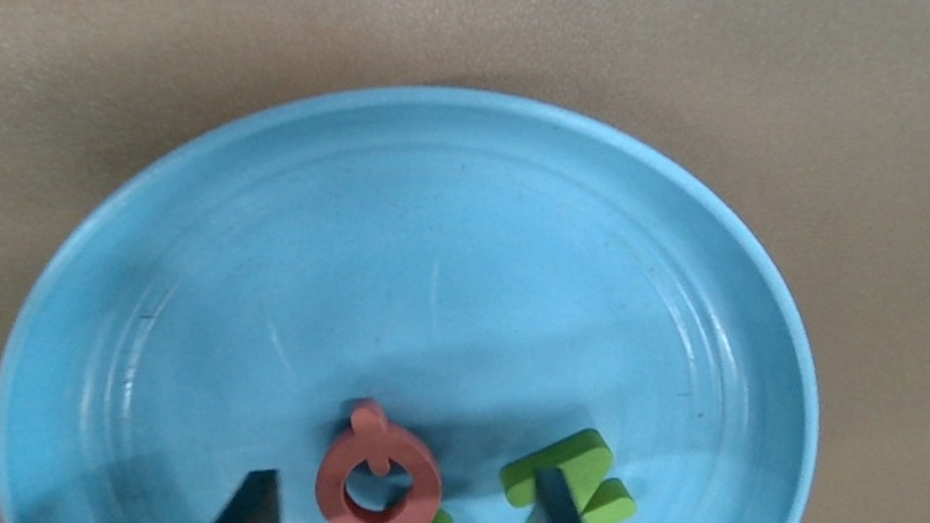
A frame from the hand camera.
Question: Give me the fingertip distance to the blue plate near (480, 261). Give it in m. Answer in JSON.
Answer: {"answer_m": 0.065}

